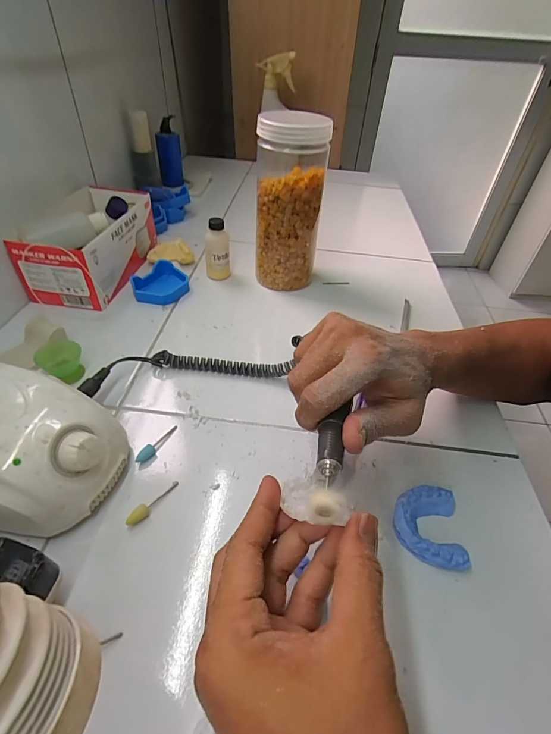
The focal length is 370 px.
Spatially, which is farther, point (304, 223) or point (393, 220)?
point (393, 220)

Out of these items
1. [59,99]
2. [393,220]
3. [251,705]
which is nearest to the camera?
[251,705]

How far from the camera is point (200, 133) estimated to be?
1.246 meters

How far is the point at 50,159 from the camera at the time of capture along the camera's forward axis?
0.759 meters

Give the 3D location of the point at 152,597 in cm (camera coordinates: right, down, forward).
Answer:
(-8.7, 16.2, 25.6)

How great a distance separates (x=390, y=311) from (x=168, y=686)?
1.518 ft

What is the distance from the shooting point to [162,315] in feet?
1.614

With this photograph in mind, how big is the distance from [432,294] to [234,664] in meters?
0.530

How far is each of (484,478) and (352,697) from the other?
0.261m

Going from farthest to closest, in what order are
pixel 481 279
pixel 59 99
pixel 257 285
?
pixel 481 279 > pixel 59 99 > pixel 257 285

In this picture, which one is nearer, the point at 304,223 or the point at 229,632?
the point at 229,632

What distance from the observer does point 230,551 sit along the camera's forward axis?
18.7 centimetres

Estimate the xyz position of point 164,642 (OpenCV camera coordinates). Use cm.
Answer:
(-7.2, 17.9, 23.7)

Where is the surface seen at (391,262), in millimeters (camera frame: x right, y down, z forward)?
(202, -183, 638)

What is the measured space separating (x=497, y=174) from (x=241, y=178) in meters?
1.921

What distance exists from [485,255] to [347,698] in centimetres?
274.3

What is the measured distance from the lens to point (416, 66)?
168.8 centimetres

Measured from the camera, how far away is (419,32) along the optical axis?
170.7 centimetres

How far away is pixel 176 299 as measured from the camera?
1.662 ft

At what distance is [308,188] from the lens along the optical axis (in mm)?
450

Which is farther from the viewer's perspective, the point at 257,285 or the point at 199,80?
the point at 199,80

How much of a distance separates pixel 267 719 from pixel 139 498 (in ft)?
0.656

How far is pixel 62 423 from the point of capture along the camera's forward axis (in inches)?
10.77
